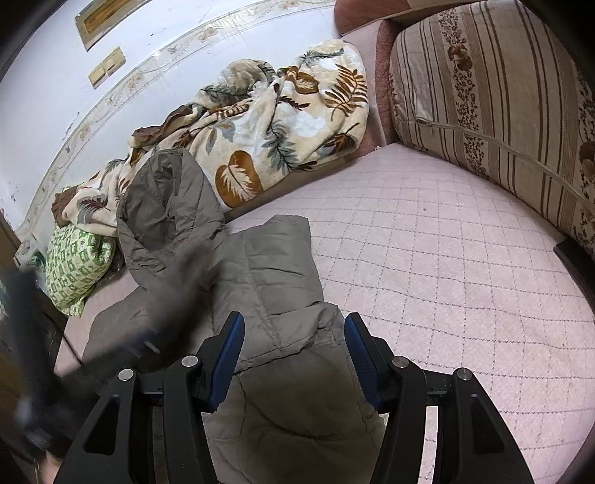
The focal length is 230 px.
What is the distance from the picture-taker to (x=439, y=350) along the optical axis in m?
0.170

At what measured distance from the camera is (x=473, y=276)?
0.656 feet

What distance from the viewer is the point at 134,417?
0.146ft

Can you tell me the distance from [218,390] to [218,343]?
0.023m

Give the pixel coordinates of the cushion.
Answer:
(483, 93)

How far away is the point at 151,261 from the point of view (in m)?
0.433

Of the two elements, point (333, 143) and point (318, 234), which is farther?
point (333, 143)

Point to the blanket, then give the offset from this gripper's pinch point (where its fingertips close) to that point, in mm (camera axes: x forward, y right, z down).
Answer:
[268,142], offset (306, -54, -277)

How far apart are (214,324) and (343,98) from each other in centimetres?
52.2

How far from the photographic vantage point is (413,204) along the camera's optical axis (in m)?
0.322

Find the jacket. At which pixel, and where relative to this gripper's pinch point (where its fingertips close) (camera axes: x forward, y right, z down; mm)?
(283, 283), offset (116, -12, -8)

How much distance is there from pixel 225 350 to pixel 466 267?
10.46 inches

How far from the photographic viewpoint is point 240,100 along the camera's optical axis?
547mm

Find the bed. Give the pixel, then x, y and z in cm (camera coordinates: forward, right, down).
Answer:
(446, 261), at (23.2, 18.5, 0.5)

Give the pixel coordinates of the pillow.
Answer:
(74, 268)

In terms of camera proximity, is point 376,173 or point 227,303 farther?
point 376,173

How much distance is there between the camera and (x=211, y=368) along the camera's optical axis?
0.240 feet

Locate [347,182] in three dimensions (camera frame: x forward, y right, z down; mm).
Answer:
(445, 112, -153)

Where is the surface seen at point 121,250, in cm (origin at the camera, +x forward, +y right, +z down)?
(59.8, -56.9, -2.2)

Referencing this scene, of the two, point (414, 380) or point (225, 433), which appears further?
point (225, 433)

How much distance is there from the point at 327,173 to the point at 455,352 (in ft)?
1.526

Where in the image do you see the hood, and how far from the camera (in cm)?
[167, 209], 46.6 cm

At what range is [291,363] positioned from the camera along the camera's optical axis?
7.67 inches
